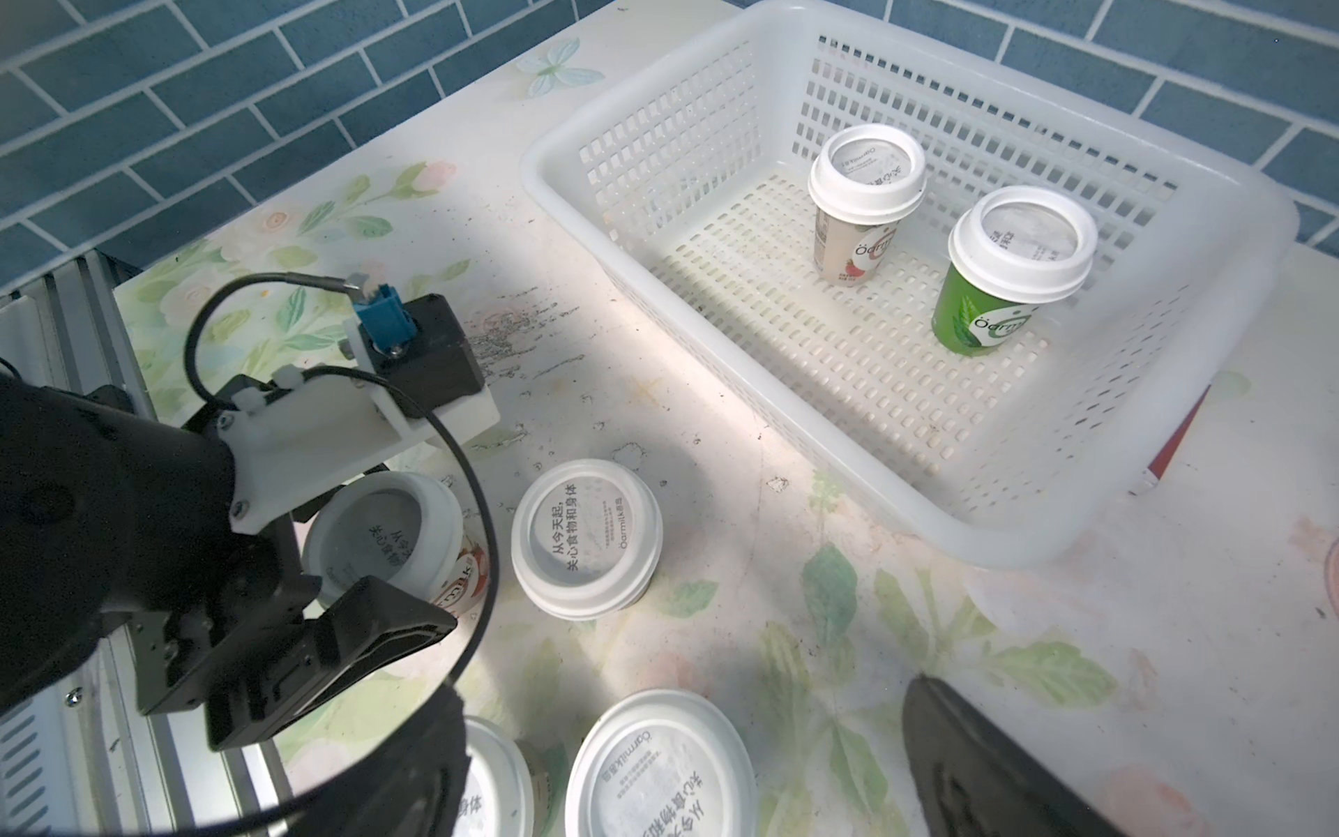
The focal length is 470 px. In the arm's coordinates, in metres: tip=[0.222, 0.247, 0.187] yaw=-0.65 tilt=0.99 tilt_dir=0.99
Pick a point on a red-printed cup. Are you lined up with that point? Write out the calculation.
Red-printed cup: pixel (392, 535)
Going straight down, the gripper lands at: (703, 710)
Gap right in the picture ≈ -0.153 m
Gap up in the picture ≈ 0.069 m
Picture right, in the arm's axes = (cos(yaw), sin(yaw)) = (cos(-0.65), sin(-0.65)) = (0.796, -0.605)
Picture up, in the arm's axes = (-sin(yaw), cos(yaw)) = (0.605, 0.796)
Move = gap right × picture right + gap up × picture up = -0.153 × (0.796, -0.605) + 0.069 × (0.605, 0.796) = (-0.080, 0.147) m
Target = tip + move = (0.222, 0.247) + (-0.080, 0.147) = (0.142, 0.394) m
Length of the move = √((-0.080)² + 0.147²) = 0.167 m
Lined up (within 0.02 m)? 0.167 ≥ 0.02, so no
